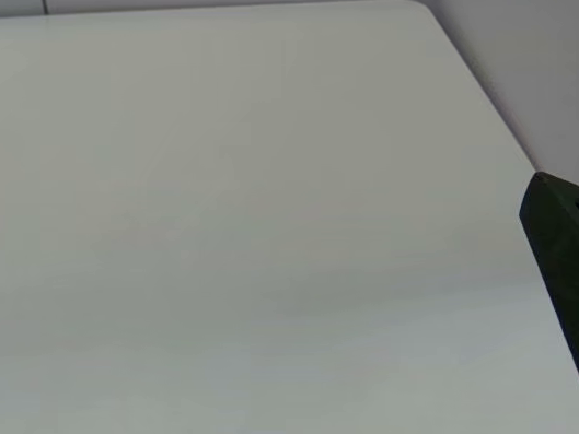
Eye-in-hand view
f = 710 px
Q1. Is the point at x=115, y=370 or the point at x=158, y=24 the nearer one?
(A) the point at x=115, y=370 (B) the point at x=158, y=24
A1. (A)

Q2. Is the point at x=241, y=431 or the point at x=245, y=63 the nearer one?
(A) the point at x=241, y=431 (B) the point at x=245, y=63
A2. (A)

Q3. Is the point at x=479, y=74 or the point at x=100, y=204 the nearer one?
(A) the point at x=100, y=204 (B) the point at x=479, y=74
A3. (A)

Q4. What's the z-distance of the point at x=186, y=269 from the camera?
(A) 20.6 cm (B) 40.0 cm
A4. (B)

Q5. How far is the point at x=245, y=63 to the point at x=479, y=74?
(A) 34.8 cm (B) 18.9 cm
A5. (B)

